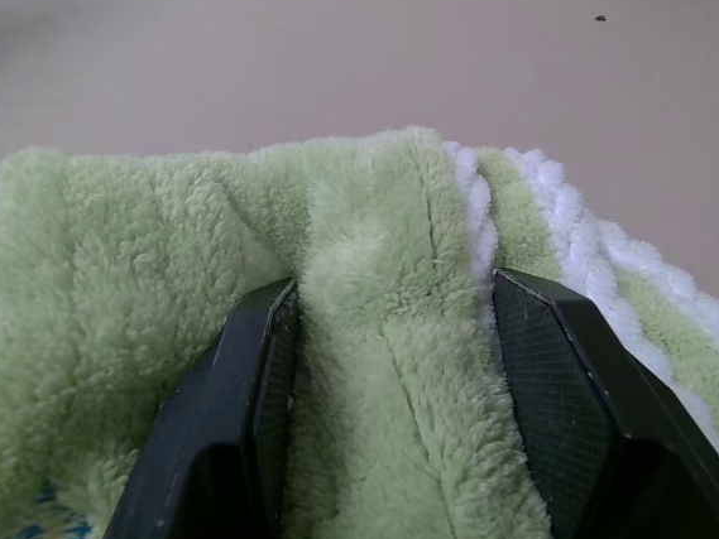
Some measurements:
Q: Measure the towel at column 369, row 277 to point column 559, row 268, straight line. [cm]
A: 4.2 centimeters
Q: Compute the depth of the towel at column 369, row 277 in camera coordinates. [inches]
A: 3.6 inches
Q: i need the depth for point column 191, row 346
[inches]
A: 3.1 inches
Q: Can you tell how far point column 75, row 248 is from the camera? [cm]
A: 7.9 centimeters
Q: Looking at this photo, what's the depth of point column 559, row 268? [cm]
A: 10.5 centimeters
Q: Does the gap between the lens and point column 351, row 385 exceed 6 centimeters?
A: Yes
